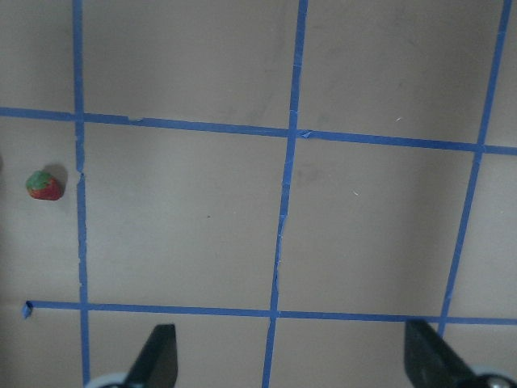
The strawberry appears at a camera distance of 41 cm.
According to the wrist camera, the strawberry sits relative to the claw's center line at 4 cm up.
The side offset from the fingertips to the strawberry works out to 25 cm to the left.
